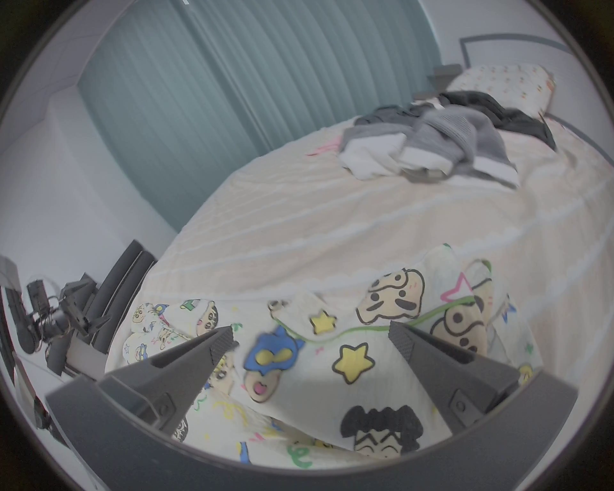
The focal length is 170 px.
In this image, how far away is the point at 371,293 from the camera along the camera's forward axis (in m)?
0.14

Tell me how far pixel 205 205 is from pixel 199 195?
1.07 metres

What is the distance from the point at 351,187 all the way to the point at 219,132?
4.930 feet

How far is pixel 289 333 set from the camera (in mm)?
143

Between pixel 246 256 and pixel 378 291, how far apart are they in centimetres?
21.1

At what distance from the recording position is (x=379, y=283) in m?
0.14

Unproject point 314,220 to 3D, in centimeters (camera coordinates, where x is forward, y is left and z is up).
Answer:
(25.7, -1.3, 4.0)

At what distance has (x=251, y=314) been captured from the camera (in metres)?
0.18

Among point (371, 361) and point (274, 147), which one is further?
point (274, 147)

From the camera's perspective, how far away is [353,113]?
1088 mm

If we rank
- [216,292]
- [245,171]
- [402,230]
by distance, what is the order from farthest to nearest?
[245,171] > [216,292] > [402,230]

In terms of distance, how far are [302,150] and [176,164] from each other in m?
1.50

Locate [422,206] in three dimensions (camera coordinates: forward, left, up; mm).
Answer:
(177, -144, 49)

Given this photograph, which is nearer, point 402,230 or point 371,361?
point 371,361

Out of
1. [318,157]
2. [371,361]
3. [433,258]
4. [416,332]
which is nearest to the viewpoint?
[416,332]

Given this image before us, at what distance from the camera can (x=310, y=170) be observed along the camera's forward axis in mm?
427

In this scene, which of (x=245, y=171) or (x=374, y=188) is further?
(x=245, y=171)

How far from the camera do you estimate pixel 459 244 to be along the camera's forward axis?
12.6 centimetres

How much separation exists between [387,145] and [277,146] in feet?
4.25

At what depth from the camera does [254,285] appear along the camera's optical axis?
21.2 cm

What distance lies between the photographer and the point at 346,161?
30.6 centimetres

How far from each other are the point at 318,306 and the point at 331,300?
0.51 inches

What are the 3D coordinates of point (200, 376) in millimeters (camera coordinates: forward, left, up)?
(54, 47, -58)
